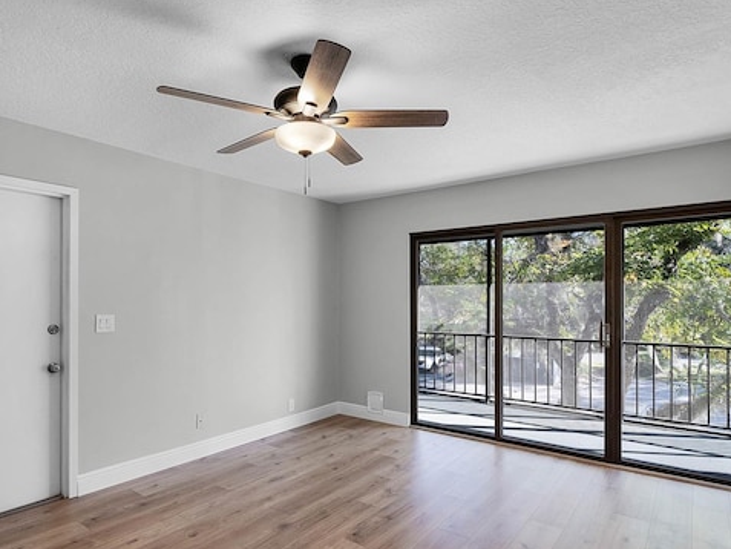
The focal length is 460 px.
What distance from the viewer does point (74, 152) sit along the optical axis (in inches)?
123

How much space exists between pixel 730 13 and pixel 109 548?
3865 mm

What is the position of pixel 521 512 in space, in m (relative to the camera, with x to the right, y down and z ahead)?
(1.00, 1.54, 2.98)

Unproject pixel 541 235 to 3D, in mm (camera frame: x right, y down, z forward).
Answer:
(1635, -358, 4452)

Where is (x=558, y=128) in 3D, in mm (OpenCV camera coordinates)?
(1272, -968, 3200)

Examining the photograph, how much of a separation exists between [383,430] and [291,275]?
1913mm

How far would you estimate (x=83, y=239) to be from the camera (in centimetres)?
313

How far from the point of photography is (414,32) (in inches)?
79.8

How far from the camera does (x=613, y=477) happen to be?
3.62 metres

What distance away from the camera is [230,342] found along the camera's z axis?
4.19 metres

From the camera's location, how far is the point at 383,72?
7.72ft

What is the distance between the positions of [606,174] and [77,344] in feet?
14.2

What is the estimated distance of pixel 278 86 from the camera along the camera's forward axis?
2.49m

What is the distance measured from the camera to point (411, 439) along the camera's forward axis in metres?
4.49

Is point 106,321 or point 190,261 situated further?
point 190,261

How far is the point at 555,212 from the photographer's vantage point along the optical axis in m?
4.22

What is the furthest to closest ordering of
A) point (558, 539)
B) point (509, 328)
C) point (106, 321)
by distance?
point (509, 328)
point (106, 321)
point (558, 539)

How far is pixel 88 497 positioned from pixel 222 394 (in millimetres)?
1333

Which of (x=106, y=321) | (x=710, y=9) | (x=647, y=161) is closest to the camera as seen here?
(x=710, y=9)

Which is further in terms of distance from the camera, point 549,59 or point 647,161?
point 647,161

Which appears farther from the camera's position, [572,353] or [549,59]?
[572,353]

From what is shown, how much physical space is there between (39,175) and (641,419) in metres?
5.15

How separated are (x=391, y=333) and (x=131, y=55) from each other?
3.72m
